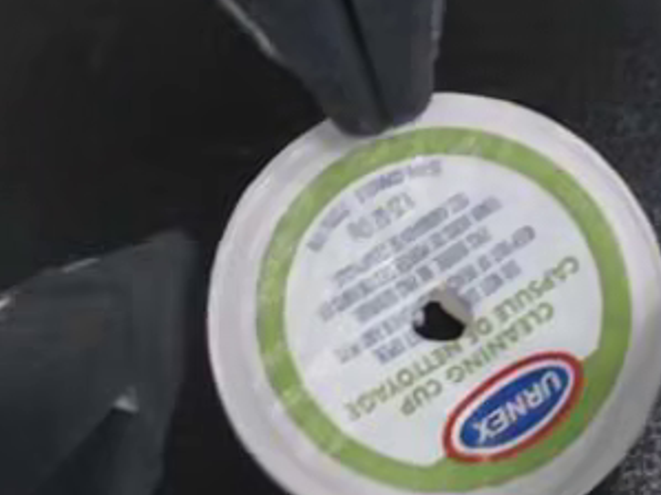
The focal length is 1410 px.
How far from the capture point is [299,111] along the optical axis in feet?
0.59

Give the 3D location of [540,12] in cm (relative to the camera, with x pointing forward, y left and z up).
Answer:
(17.9, -2.7, 3.0)

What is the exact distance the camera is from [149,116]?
0.18 metres

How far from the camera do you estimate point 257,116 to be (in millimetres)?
181

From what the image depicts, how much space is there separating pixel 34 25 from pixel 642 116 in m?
0.08

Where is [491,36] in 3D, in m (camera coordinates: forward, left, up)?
(0.179, -0.021, 0.027)

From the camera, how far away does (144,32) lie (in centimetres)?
18.4

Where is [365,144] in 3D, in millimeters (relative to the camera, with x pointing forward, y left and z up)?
(141, -4, 10)

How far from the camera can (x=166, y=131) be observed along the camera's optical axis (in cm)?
18.1

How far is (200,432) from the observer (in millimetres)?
173

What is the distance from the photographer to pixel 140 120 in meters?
0.18

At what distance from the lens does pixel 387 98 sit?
14.1 cm

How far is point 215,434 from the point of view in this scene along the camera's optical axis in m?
0.17
